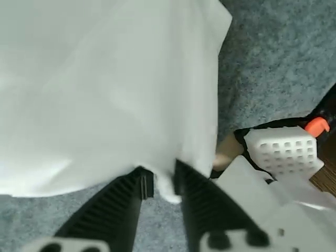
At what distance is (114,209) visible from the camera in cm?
11.3

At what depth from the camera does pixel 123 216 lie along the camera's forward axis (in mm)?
110

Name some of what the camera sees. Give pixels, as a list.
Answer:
- white shirt (105, 89)

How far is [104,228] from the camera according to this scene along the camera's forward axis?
0.336ft

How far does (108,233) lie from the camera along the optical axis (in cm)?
10.0

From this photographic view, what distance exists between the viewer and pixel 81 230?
0.100 m

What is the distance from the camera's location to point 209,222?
0.342ft

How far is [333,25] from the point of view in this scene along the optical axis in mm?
159

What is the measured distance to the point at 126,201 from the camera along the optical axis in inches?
4.66
